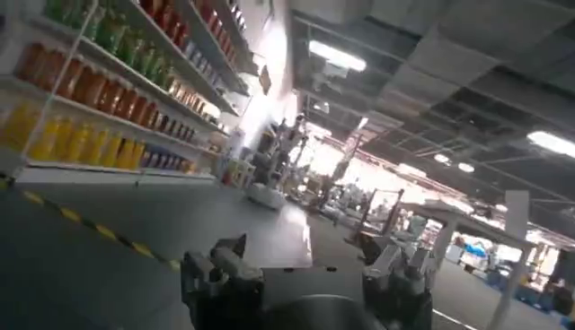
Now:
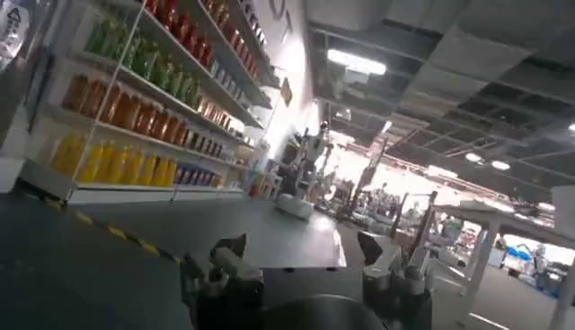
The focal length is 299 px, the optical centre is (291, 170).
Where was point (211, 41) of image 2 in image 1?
[186, 20]
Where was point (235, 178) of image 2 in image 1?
[207, 164]
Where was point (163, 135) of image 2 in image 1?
[129, 115]
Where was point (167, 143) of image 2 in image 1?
[134, 123]
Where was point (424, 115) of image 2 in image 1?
[399, 114]
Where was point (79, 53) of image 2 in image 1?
[35, 17]
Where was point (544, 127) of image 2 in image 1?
[507, 134]
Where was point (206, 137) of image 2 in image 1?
[177, 121]
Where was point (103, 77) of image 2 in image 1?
[62, 47]
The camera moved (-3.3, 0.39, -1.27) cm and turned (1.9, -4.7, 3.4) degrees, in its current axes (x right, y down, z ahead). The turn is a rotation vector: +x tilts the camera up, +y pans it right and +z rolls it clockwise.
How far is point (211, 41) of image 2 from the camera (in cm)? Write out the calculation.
In image 1: (186, 20)
Lens distortion: small
With the camera's turn undone = (186, 20) rotated by (-1.9, 4.7, -3.4) degrees = (206, 41)
Disparity in x = 206 - 211 = -5 px, too small to triangulate
Depth ~ 237.2 cm
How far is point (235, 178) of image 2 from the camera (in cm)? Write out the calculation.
In image 1: (207, 164)
Lens distortion: small
With the camera's turn undone = (207, 164) rotated by (-1.9, 4.7, -3.4) degrees = (233, 178)
Disparity in x = 233 - 235 = -2 px, too small to triangulate
Depth ~ 435.5 cm
